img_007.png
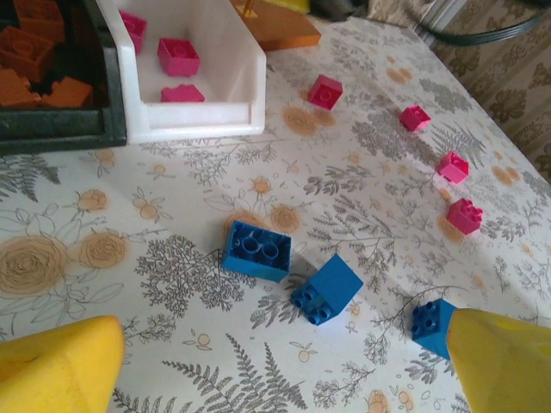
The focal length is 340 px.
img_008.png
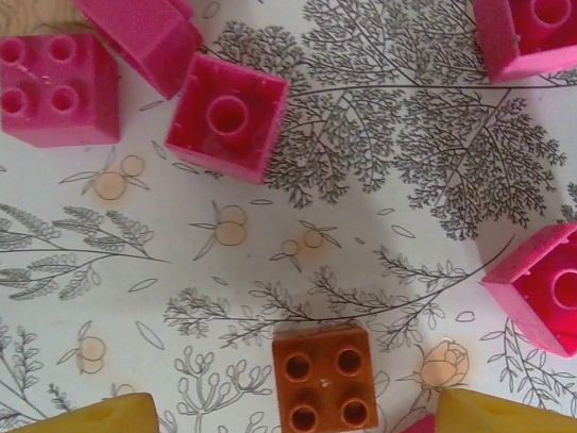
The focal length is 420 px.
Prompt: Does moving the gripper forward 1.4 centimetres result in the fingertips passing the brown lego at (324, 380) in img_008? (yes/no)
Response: no

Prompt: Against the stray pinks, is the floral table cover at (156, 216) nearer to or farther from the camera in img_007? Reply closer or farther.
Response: closer

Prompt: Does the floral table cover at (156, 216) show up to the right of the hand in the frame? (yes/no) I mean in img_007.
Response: no

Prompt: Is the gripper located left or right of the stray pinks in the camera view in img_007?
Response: left

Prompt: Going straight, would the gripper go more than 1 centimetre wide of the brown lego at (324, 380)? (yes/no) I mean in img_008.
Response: yes

